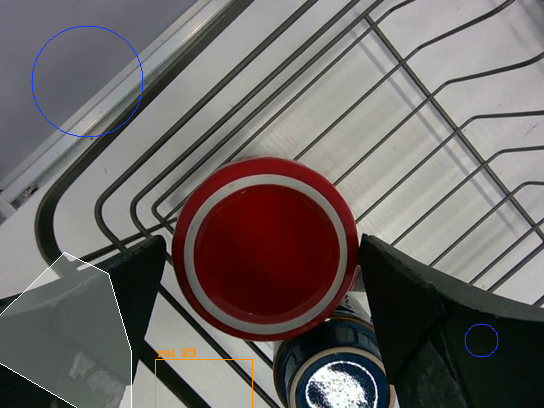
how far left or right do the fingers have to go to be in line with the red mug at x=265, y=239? That's 0.3 cm right.
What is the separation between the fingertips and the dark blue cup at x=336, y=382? Approximately 6.7 cm.
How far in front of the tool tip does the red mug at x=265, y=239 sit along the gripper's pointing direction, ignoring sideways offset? Close to 0.6 cm.
